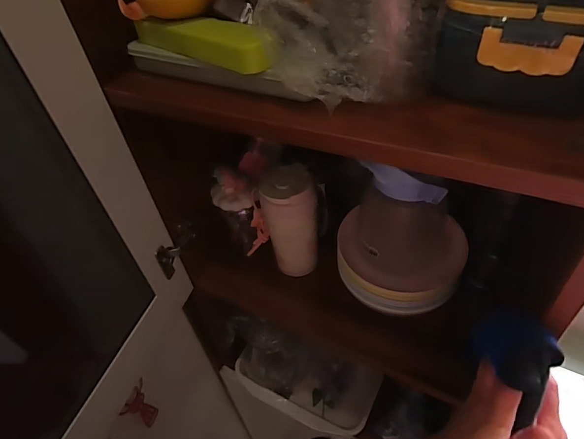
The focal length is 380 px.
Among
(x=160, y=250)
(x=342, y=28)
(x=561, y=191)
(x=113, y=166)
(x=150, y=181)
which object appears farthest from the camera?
(x=160, y=250)

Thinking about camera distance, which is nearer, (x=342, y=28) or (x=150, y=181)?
(x=342, y=28)

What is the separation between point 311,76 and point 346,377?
676mm

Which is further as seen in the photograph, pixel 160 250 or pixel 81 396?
pixel 160 250

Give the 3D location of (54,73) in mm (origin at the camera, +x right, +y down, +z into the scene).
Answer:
(-227, -140, 367)

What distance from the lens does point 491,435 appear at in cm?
32.7

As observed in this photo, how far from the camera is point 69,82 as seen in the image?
38.3 cm

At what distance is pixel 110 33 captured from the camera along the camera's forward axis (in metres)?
0.41

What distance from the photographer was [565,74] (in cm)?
25.5

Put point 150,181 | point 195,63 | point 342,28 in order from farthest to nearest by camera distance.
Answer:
point 150,181, point 195,63, point 342,28

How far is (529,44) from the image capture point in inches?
10.08

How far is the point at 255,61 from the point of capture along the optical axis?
0.33 metres

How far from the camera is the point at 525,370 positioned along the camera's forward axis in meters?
0.32

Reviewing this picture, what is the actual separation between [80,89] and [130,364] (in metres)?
0.36

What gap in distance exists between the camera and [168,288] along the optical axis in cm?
59.5

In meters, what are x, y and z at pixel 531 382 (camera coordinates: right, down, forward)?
(0.196, 0.133, 0.314)

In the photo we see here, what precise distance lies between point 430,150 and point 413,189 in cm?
11.8

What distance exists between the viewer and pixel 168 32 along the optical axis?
1.296 ft

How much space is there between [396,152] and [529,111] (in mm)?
98

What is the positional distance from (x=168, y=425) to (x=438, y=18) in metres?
0.86

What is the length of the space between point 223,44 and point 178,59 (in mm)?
61

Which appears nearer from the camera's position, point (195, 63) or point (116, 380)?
point (195, 63)

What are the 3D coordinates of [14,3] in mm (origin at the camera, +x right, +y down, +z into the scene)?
(-233, -182, 322)
